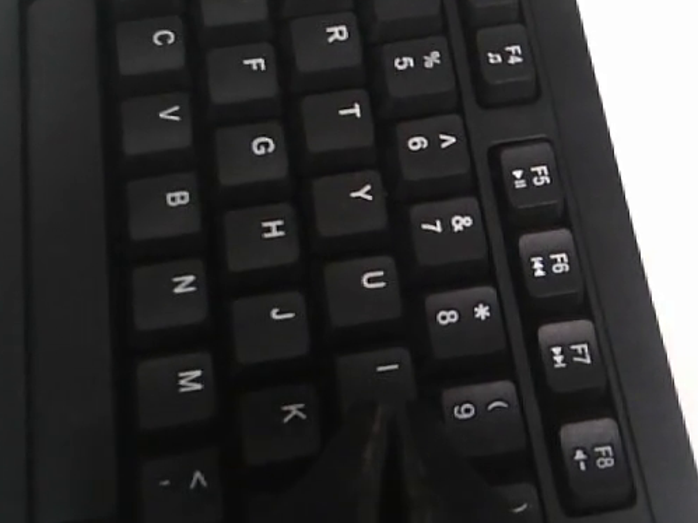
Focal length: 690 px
- What is the vertical displacement of the keyboard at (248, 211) from the gripper axis in the tool frame?
- Roughly 0.040 m up.
- distance from camera to the keyboard?
- Approximately 0.142 m.
- My fingers vs the keyboard: how far apart, left to right?
- 0.029 m left.
